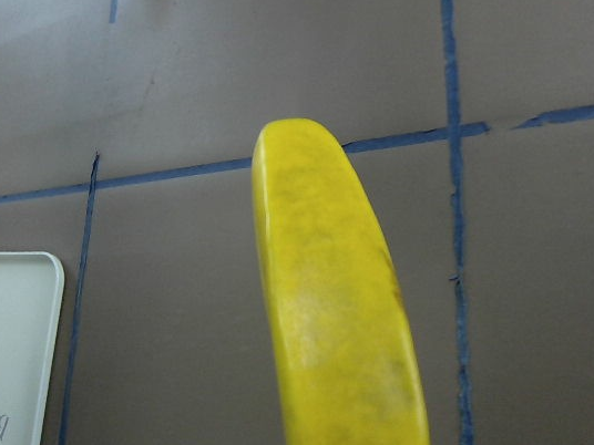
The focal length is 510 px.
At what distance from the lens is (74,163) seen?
23.74 inches

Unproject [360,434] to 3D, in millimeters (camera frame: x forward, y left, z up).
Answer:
(114, -14, -47)

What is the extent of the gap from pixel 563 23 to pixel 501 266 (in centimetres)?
18.0

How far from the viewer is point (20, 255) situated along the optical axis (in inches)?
24.01

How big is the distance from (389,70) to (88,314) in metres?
0.391

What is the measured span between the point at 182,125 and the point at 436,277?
304mm

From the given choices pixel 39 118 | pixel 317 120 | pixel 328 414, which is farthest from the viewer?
pixel 39 118

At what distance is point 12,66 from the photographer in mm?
711

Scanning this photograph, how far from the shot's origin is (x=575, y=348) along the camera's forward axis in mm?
323

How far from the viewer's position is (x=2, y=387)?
1.921ft

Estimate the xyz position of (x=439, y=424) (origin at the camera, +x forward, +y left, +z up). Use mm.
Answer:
(353, -98, -139)

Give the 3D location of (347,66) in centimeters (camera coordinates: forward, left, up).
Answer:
(44.4, -4.4, 13.6)

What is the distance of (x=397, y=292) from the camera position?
136 millimetres

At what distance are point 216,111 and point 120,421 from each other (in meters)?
0.314

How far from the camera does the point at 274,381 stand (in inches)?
16.61

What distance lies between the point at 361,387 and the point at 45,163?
2.019ft

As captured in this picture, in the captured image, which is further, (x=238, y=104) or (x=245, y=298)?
(x=238, y=104)

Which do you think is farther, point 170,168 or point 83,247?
point 83,247

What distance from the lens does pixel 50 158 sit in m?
0.628

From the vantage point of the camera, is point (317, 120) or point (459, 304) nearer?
point (459, 304)

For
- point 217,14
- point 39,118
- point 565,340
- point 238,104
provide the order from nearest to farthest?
point 565,340, point 238,104, point 217,14, point 39,118

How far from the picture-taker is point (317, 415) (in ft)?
0.385

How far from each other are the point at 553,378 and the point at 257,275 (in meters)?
0.240
